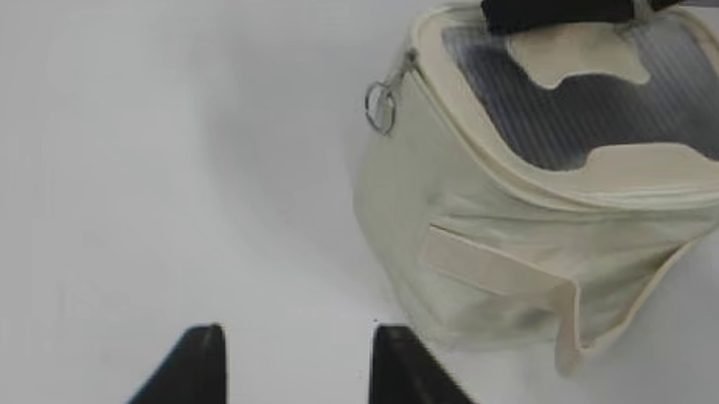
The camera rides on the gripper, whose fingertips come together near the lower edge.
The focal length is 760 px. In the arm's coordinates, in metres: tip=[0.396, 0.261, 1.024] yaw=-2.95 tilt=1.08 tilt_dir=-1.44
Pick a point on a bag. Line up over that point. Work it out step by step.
Bag: at (531, 210)
Spot straight below the gripper: below the image
Offset right in the image ≈ 0.133 m
Offset up in the image ≈ 0.171 m
Image right, in the arm's axes = (cos(yaw), sin(yaw)) = (cos(-2.95), sin(-2.95)) = (-0.982, -0.190)
Image up, in the arm's axes = (-sin(yaw), cos(yaw)) = (0.190, -0.982)
Move = offset right × image right + offset up × image up = 0.133 × (-0.982, -0.190) + 0.171 × (0.190, -0.982) = (-0.098, -0.193) m
Goal = tip + move = (0.396, 0.261) + (-0.098, -0.193) = (0.298, 0.068) m
Distance to move = √((-0.098)² + (-0.193)²) = 0.216 m
Lined up to begin with (within 0.02 m)? 0.216 ≥ 0.02, so no
